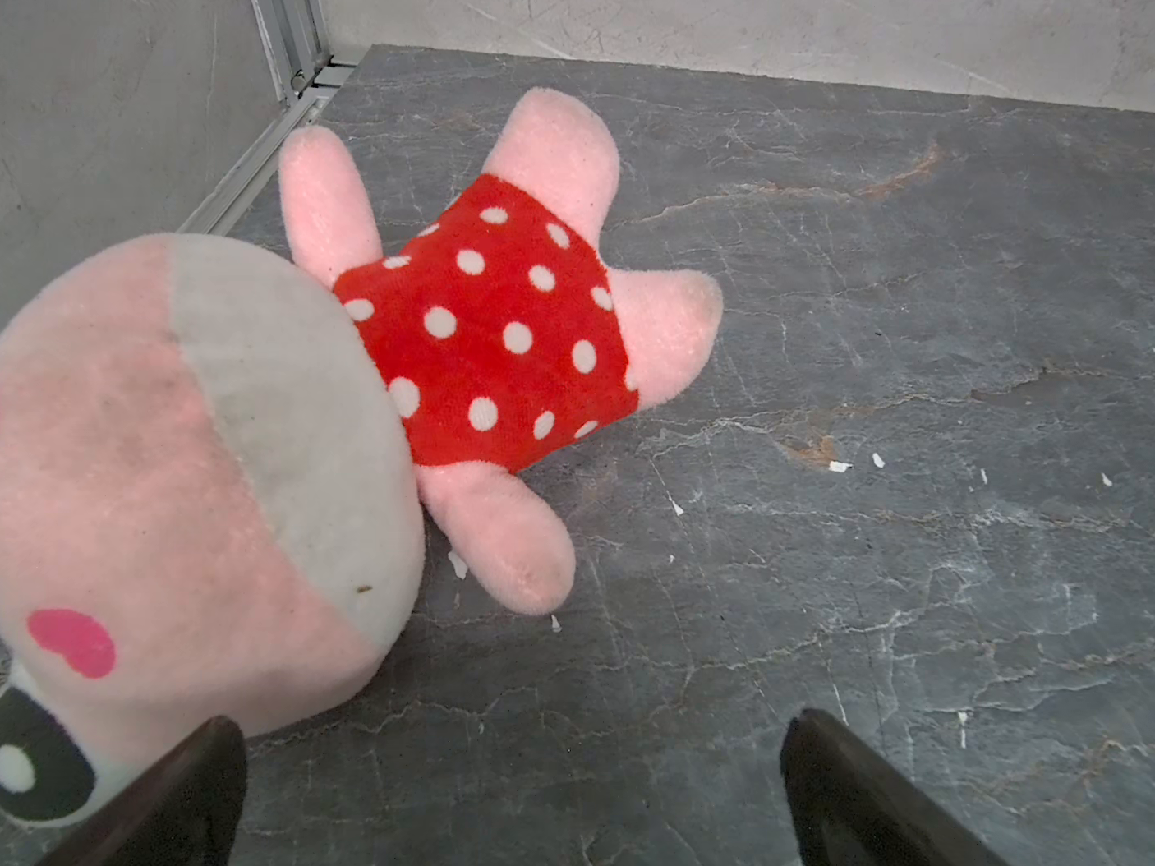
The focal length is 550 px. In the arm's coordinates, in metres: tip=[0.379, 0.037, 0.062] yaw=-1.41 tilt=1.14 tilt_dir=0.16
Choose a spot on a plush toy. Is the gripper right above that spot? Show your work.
Plush toy: at (197, 440)
Where the gripper would land: (519, 803)
Offset right in the picture ~ -0.058 m
Offset up in the picture ~ 0.044 m
Picture right, in the arm's axes = (cos(yaw), sin(yaw)) = (cos(-1.41), sin(-1.41)) = (0.160, -0.987)
Picture up, in the arm's axes = (-sin(yaw), cos(yaw)) = (0.987, 0.160)
Move = offset right * picture right + offset up * picture up = -0.058 * (0.160, -0.987) + 0.044 * (0.987, 0.160) = (0.034, 0.064) m
Target = tip + move = (0.379, 0.037) + (0.034, 0.064) = (0.413, 0.101) m
Length of the move = sqrt(0.034**2 + 0.064**2) = 0.072 m
Lined up (within 0.02 m)? 0.072 >= 0.02, so no
